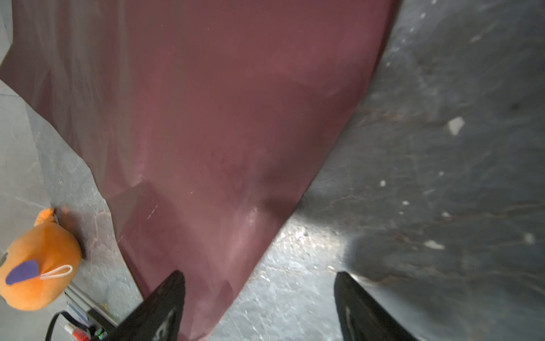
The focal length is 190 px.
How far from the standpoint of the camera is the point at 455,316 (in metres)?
0.08

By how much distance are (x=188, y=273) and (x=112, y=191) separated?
0.16 meters

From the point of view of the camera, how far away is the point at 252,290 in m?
0.14

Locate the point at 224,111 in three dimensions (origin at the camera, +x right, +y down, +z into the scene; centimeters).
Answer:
(-2.5, -3.7, 12.9)

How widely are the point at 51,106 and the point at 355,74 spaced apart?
1.552 feet

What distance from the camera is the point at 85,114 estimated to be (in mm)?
251

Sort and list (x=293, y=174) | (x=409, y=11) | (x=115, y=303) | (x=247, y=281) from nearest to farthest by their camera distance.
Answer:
(x=409, y=11), (x=293, y=174), (x=247, y=281), (x=115, y=303)

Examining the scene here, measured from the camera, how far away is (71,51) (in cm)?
23.8

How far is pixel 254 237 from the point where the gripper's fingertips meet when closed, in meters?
0.04

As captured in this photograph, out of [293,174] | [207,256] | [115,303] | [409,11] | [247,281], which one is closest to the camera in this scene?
[409,11]

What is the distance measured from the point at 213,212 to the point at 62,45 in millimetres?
310

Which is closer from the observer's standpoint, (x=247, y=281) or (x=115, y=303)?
(x=247, y=281)

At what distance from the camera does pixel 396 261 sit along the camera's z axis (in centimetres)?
9.2

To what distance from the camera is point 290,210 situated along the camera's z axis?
118mm

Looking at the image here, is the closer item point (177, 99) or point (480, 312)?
point (480, 312)

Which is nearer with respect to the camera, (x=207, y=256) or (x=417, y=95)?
(x=417, y=95)

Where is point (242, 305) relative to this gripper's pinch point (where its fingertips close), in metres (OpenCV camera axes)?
(-0.014, 0.051, 0.060)

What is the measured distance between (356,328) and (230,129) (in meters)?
0.12

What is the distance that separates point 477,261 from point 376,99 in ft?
0.24

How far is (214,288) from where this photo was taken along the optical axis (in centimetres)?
16.9

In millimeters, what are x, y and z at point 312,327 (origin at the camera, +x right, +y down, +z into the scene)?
(33, 94, 123)

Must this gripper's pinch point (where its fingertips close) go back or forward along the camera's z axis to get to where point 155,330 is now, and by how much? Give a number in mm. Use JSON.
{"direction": "back", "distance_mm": 25}

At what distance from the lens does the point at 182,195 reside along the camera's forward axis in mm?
168

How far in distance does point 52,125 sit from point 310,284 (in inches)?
18.94

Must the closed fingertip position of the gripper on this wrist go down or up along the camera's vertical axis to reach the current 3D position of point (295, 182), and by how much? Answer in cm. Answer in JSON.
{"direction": "up", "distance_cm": 4.4}

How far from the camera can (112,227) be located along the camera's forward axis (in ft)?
0.89

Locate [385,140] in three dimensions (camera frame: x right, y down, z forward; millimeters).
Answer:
(57, -13, 86)
